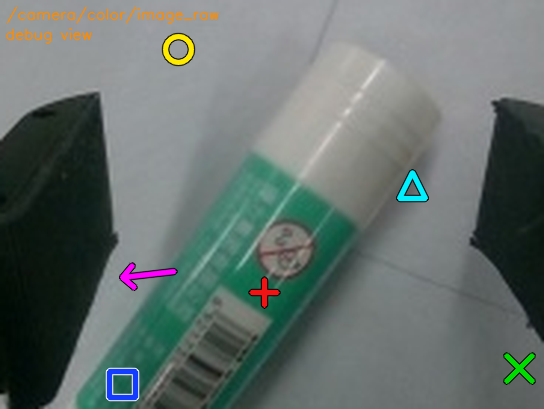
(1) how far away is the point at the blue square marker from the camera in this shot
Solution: ~111 millimetres
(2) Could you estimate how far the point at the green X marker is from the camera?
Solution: ~128 millimetres
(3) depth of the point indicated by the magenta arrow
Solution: ~134 millimetres
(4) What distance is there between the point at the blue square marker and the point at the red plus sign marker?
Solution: ~30 millimetres
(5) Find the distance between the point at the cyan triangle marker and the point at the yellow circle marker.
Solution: ~56 millimetres
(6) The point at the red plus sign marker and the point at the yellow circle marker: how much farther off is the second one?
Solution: ~25 millimetres
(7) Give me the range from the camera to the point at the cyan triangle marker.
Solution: ~131 millimetres
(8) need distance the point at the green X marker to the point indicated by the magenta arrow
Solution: ~82 millimetres
